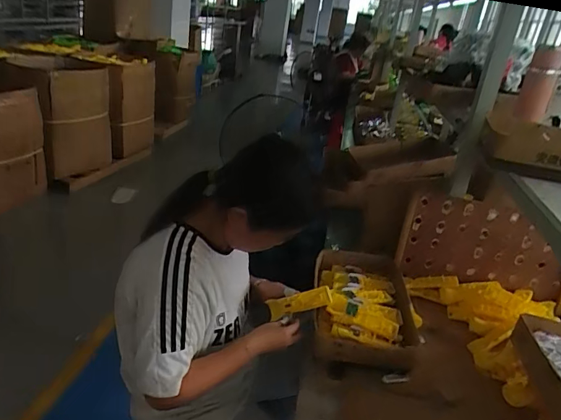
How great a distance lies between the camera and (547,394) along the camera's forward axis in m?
0.871

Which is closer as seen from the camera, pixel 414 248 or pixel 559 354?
pixel 559 354

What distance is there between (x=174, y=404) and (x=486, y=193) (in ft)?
3.287

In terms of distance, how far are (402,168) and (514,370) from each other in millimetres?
1046

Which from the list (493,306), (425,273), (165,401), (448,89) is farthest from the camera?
(448,89)

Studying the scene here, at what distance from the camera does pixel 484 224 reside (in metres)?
1.352

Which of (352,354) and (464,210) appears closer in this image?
(352,354)

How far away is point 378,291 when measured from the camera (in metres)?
1.224

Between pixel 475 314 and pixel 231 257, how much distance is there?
677mm

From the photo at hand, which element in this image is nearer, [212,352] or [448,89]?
[212,352]

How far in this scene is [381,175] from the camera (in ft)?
6.257

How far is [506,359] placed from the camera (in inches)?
42.46

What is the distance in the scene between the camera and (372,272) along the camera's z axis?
1351 millimetres

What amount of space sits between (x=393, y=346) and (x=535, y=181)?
454 mm

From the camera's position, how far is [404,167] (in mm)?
1972

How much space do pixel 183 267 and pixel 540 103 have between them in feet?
3.393

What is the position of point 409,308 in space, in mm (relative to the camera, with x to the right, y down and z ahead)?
(320, 246, 1160)

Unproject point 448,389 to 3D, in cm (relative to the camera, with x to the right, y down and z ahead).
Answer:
(36.8, 39.5, 102.4)

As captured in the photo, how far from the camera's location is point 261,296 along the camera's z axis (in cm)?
116.2

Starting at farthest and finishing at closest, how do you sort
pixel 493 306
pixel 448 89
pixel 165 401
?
pixel 448 89 > pixel 493 306 > pixel 165 401

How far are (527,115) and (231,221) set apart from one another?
89.4 cm

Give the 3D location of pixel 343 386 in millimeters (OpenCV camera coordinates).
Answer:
(132, 372, 973)

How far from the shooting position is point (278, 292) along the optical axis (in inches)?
44.71
